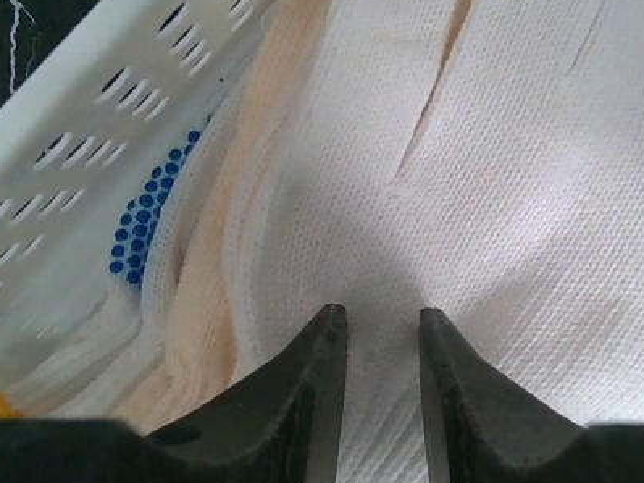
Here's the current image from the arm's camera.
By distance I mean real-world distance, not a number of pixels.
**How much distance lies between the spot at pixel (617, 178) and the spot at pixel (357, 257), point to point?**
6.6 cm

**I'd like the distance from the camera to the spot at pixel (383, 214).**
14.6 cm

**How far does the camera sit from the spot at pixel (357, 257)?**
14.6 cm

**What distance separates the spot at pixel (68, 256) from the camera?**
17.3 cm

**Where along the depth axis is the spot at pixel (617, 178), counting from the camera?**
14.8 cm

**Can you measure the spot at pixel (83, 223) to the spot at pixel (383, 214)?**
7.9 cm

**Give the depth of the spot at pixel (83, 223) relative to the camera.**
16.9 cm

